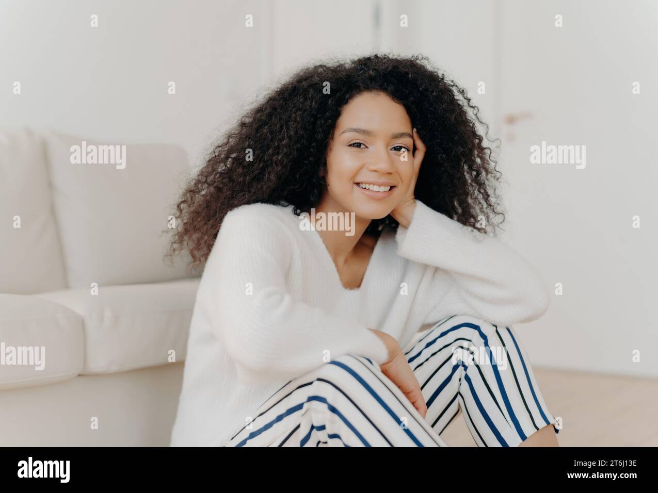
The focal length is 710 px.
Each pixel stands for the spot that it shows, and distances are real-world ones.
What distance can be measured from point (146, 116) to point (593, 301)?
6.55 feet

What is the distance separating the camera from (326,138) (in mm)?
1437

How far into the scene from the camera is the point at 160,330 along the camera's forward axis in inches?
61.7

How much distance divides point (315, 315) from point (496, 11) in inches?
97.0

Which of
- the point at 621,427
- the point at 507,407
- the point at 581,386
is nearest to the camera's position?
the point at 507,407

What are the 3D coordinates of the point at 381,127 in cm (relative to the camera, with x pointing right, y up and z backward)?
(10, 24, -140)

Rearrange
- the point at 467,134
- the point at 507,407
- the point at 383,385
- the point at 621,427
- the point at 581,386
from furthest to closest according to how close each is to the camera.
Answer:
the point at 581,386 → the point at 621,427 → the point at 467,134 → the point at 507,407 → the point at 383,385

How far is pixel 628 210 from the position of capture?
2.89 m

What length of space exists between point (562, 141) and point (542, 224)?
14.4 inches

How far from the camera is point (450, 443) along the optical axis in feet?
6.63

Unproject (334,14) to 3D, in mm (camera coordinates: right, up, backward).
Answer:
(26, 1160, -3525)

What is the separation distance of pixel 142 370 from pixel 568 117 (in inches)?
86.6

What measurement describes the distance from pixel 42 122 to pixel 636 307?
238 centimetres

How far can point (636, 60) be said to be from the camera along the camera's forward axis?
9.39 ft

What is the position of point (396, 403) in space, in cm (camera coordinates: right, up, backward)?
(10, -24, -108)

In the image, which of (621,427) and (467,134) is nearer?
(467,134)

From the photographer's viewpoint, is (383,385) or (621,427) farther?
(621,427)

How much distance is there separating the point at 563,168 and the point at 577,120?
21 centimetres

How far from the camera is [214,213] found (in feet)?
4.78

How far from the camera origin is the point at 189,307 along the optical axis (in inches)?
64.8

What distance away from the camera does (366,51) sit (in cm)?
338

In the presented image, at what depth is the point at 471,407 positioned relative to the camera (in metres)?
1.35

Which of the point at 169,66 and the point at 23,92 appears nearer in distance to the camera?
the point at 23,92
